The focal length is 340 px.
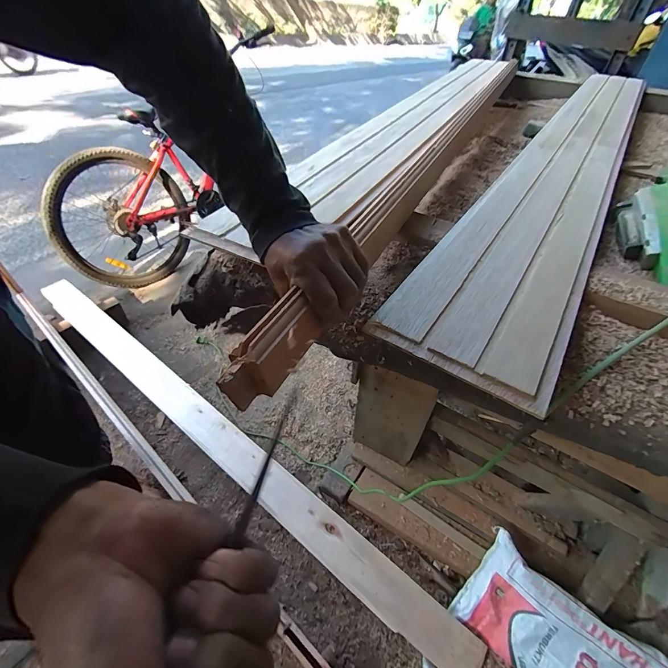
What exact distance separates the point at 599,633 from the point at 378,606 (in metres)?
0.474

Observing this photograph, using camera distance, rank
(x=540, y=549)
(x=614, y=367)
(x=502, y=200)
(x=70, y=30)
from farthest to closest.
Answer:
(x=540, y=549) → (x=502, y=200) → (x=614, y=367) → (x=70, y=30)

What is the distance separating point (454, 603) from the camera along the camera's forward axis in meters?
0.855

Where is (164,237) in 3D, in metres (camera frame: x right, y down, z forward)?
(-0.906, -0.516, 1.817)

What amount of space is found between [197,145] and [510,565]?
3.458 feet

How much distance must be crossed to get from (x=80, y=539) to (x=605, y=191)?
81.0 centimetres

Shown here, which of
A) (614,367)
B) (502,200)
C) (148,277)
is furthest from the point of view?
(148,277)

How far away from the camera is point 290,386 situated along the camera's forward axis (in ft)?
4.317

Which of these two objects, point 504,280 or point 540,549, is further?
point 540,549

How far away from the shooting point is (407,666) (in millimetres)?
798

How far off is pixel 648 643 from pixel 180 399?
1345mm

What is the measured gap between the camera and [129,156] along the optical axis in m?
1.525

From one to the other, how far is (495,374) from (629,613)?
0.935m

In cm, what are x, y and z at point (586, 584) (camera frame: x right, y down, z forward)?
(58.4, 57.9, 78.6)

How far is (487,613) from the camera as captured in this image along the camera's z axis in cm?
82.3

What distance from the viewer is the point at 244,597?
17.4 cm

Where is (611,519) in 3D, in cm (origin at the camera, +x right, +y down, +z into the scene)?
(59.0, 39.5, 72.2)

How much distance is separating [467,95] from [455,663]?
1476 mm

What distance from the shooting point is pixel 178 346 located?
146.2 cm

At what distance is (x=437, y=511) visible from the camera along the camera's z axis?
3.194ft

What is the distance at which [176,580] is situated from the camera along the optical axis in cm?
17.9

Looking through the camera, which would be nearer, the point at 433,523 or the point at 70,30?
the point at 70,30

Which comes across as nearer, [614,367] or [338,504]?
[614,367]
